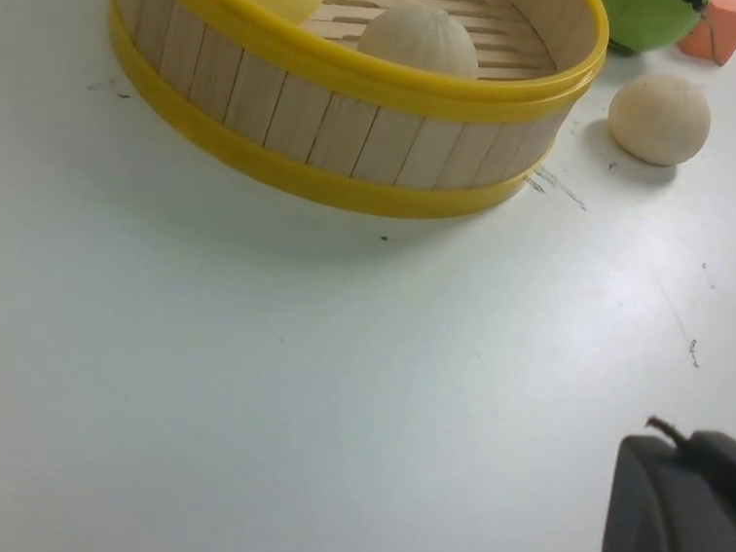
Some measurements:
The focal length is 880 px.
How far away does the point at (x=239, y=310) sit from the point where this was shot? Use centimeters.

Roughly 30.4 cm

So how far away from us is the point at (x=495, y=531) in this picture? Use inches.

Roughly 10.9 in

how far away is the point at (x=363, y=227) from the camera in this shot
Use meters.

Roughly 0.358 m

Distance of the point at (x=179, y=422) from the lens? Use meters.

Roughly 0.265 m

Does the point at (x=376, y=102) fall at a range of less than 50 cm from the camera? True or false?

True

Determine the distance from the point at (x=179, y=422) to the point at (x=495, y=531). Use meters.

Roughly 0.104 m

